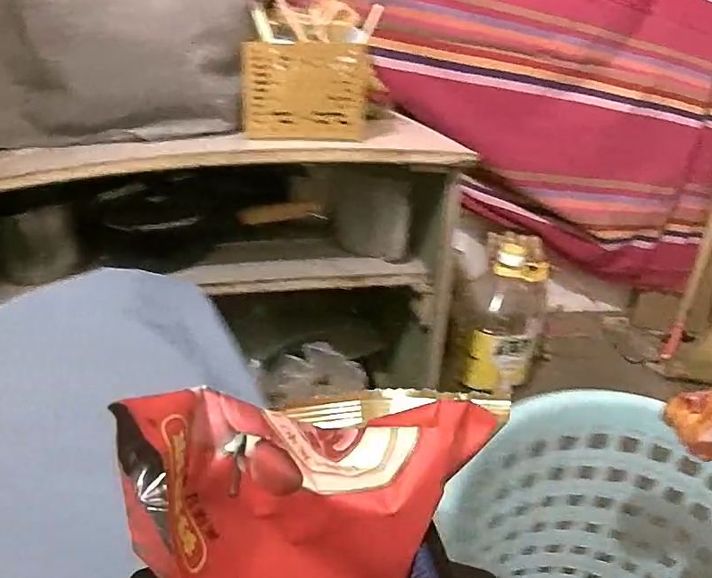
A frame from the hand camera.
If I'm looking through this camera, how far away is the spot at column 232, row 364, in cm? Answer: ~39.3 centimetres
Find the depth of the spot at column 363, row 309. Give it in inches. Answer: ~42.7 inches
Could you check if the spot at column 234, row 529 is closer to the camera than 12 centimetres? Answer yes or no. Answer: yes
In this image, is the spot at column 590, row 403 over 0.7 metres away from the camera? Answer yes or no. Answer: no
